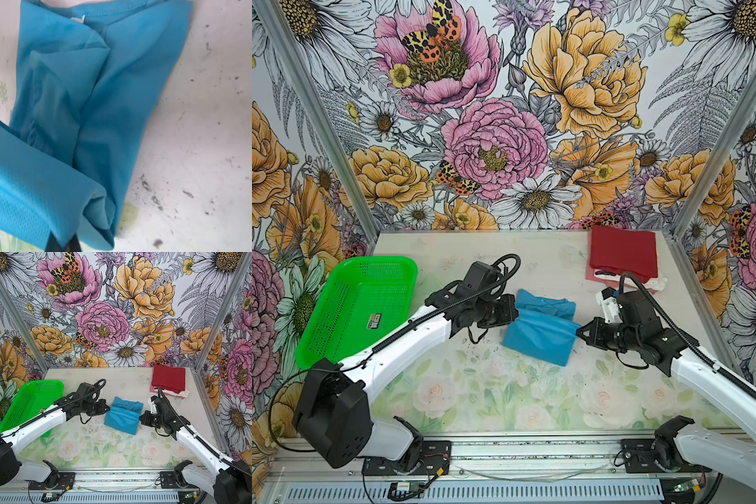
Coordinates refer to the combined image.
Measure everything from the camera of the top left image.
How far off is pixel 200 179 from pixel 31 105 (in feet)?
0.630

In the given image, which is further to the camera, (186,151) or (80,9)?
(80,9)

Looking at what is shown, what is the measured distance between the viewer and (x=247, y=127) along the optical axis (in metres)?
0.176

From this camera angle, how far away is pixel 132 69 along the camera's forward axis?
0.196 meters

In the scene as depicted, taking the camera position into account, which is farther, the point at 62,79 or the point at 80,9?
the point at 80,9

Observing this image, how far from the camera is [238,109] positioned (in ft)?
0.586

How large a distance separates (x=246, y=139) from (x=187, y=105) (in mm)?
43

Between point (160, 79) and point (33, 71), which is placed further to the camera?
point (33, 71)

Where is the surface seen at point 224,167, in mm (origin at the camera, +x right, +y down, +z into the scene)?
(68, 29, 181)

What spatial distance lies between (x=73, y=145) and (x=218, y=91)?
0.133 metres

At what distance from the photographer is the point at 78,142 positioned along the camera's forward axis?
0.217 m

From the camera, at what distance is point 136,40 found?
191mm

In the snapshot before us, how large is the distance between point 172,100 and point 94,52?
0.259 feet

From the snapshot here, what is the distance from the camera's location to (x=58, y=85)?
196 mm

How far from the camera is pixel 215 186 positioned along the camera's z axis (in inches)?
7.23

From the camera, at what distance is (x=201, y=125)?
0.187 metres

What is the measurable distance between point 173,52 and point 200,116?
0.175 ft

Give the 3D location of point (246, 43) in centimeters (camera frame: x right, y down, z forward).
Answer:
(8.0, -5.5, 17.7)

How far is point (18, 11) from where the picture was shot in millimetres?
272

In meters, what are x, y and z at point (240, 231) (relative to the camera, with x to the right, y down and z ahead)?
(0.076, 0.070, 0.178)

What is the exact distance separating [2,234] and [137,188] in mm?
240
